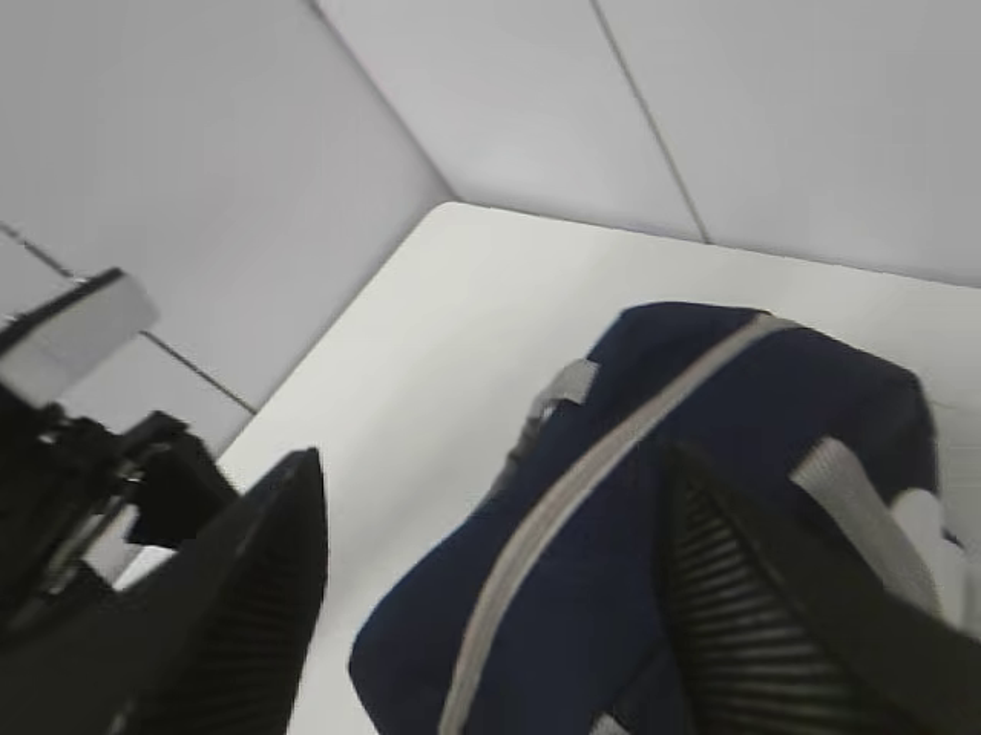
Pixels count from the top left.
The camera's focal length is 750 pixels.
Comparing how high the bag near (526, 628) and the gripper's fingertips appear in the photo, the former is lower.
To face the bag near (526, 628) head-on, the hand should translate 1.4cm right and 11.9cm down.
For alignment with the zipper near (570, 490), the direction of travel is right.
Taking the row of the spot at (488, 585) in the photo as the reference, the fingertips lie above it.
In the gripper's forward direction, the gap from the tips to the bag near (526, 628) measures 8.9cm.
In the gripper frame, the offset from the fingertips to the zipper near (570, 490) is 3.2cm right, 8.9cm down and 12.3cm forward.
